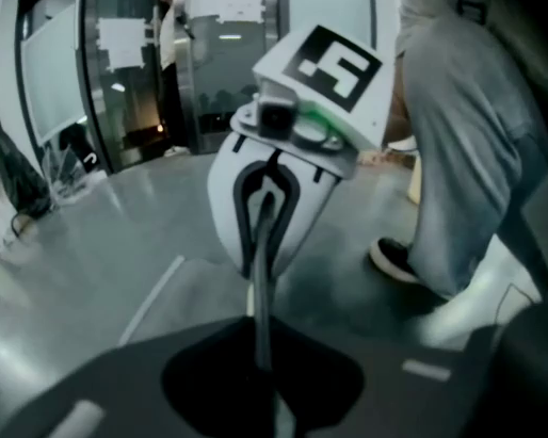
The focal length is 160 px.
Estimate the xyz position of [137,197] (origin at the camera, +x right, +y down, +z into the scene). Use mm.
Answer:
(-611, -113, 580)

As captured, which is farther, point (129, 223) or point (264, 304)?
point (129, 223)

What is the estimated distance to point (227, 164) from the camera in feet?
0.37

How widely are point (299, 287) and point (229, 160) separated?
0.881 feet

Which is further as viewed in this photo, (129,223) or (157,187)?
(157,187)

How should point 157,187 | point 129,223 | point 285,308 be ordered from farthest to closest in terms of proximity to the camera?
point 157,187 > point 129,223 > point 285,308

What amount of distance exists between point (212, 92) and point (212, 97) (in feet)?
0.13

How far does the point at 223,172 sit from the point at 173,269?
290mm

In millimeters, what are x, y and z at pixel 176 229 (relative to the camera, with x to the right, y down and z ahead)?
(-275, 26, 406)

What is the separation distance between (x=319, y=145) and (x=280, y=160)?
2.9 centimetres

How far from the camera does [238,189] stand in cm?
11.6

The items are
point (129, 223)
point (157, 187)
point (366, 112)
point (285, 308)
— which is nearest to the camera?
point (366, 112)

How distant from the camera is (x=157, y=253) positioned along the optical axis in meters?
0.33

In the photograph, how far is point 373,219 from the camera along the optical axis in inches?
21.30

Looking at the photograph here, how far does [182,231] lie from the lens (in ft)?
1.31

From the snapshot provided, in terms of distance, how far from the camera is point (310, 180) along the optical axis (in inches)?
4.69

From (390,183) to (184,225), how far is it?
3.732 ft

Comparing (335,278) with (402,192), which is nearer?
(335,278)

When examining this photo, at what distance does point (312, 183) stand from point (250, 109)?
0.07m

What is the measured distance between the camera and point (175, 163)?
101.6 centimetres

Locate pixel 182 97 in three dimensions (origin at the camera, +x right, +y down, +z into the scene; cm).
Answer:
(-62.9, -91.1, 93.2)

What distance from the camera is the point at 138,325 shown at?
184 mm

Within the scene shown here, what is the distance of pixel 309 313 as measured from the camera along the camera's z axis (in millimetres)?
252
